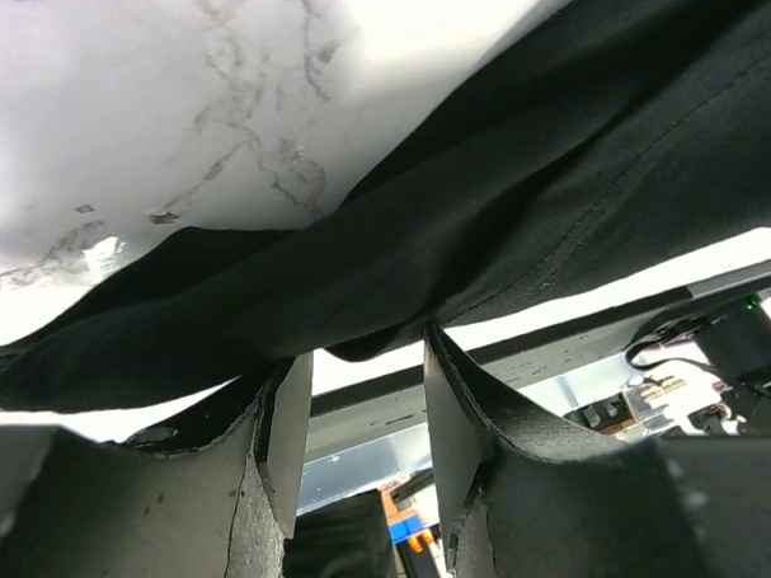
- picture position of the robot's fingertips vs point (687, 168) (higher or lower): Lower.
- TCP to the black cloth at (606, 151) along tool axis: 1.0 cm.
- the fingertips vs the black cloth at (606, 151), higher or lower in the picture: Lower.
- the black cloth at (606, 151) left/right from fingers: Right 5.4 cm.
